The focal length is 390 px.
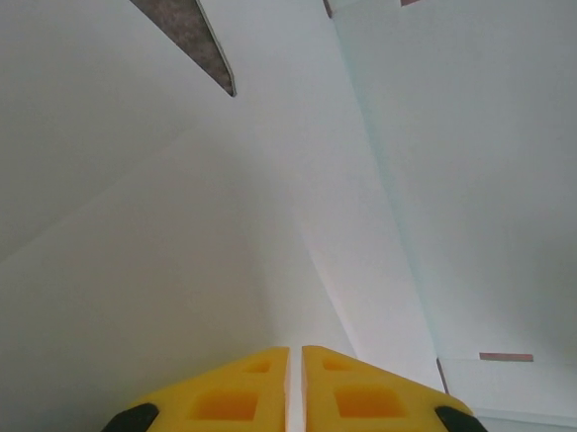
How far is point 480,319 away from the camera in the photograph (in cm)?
17.6

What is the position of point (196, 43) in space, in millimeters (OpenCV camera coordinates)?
(-19, -36, 80)

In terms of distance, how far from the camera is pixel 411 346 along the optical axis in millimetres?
171

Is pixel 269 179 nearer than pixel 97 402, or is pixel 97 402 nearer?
pixel 97 402

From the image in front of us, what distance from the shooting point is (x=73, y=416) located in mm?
62

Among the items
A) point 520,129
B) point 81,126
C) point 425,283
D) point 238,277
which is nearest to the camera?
point 81,126

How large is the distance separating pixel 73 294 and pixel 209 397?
30mm

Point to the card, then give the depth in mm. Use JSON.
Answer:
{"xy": [188, 29], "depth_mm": 78}

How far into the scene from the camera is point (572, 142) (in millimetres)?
132

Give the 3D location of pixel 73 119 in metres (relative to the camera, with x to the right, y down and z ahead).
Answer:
(-0.035, -0.016, 0.063)

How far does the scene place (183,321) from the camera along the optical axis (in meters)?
0.08

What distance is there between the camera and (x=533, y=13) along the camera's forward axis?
12.1cm

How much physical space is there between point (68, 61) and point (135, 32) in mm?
14

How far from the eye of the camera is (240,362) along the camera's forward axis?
0.08 metres

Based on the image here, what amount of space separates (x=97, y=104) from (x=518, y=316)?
18.4cm

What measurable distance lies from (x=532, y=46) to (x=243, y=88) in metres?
0.10

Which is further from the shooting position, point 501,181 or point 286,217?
point 501,181

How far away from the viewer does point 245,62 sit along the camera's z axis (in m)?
0.09
